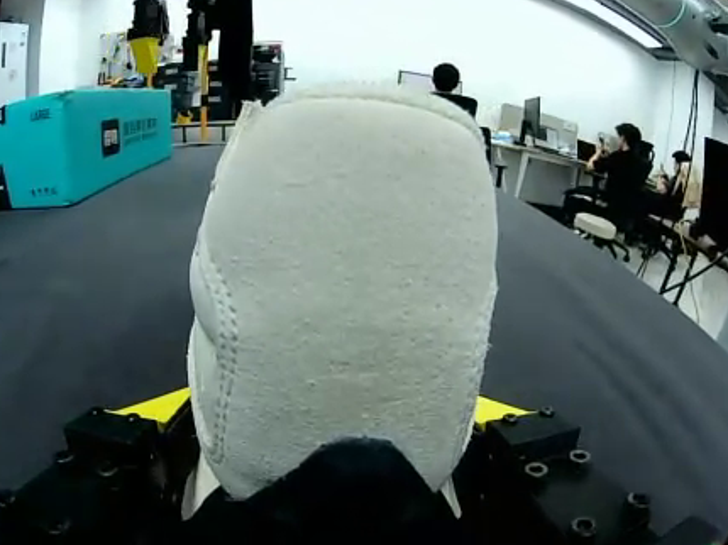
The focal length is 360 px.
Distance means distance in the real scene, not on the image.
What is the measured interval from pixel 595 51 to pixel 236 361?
4698 mm

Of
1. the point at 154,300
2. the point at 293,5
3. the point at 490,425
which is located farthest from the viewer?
the point at 293,5

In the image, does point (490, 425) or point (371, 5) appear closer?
point (490, 425)

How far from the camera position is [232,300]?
6.3 cm

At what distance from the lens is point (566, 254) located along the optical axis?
35.4 centimetres

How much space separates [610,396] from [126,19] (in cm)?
401.7

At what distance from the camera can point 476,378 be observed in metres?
0.070

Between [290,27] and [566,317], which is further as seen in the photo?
[290,27]

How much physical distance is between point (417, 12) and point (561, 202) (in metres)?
2.533

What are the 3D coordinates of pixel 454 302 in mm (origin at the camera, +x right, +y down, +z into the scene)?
(17, 6, 66)

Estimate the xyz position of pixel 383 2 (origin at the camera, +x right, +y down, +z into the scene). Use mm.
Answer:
(250, -2411, 2548)

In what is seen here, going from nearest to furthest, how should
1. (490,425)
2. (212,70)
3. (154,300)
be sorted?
(490,425)
(154,300)
(212,70)

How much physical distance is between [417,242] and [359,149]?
0.020 meters

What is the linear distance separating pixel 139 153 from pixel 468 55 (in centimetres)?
330.6

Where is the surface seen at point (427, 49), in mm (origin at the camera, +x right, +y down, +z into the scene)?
(639, -2024, 2800)

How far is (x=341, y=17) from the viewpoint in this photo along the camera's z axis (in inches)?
100.85

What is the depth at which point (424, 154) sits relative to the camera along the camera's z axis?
64mm

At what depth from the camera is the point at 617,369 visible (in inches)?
7.05

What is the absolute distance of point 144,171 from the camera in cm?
53.3

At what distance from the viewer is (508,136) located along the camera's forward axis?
3.021 metres

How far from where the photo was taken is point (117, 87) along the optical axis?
246.3 centimetres

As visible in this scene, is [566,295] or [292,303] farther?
[566,295]

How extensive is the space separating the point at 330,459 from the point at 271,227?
0.152ft
